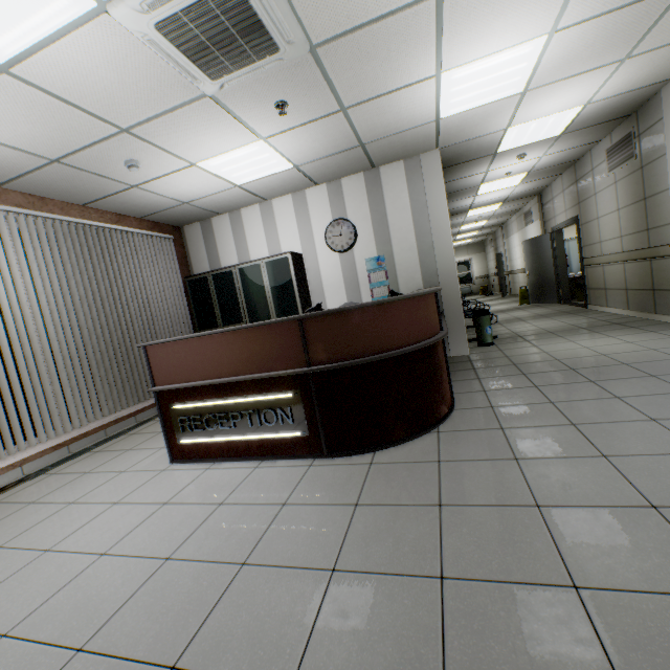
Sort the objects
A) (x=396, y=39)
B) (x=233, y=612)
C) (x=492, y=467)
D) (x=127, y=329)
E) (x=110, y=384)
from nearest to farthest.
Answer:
(x=233, y=612) < (x=492, y=467) < (x=396, y=39) < (x=110, y=384) < (x=127, y=329)

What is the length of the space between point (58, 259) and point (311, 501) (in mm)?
4544

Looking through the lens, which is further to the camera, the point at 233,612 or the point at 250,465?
the point at 250,465

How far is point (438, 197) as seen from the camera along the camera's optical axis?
5320 millimetres

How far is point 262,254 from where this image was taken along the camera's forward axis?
6.35 metres

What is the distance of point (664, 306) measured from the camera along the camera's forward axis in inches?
207

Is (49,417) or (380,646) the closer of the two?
(380,646)

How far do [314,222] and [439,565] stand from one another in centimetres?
546

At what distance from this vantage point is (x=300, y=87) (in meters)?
3.16

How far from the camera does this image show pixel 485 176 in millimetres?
7211

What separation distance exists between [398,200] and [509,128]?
184cm

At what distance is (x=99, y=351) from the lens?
15.3 feet

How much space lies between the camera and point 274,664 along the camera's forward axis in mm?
1226

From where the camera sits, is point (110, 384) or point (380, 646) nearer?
point (380, 646)

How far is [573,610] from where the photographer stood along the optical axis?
1217 mm

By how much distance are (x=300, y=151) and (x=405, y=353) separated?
324cm

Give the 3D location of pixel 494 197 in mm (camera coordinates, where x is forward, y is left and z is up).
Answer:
(9344, -4453, 3840)

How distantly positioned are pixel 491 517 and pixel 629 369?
293 cm

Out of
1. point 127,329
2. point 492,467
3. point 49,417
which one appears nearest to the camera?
point 492,467

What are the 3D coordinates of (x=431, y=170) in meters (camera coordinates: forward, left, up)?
(5.29, -1.53, 2.60)

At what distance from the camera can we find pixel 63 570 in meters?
1.98

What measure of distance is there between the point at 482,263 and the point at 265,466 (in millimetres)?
22081

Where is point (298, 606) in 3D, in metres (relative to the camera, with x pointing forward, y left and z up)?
(1.44, 0.16, -1.17)
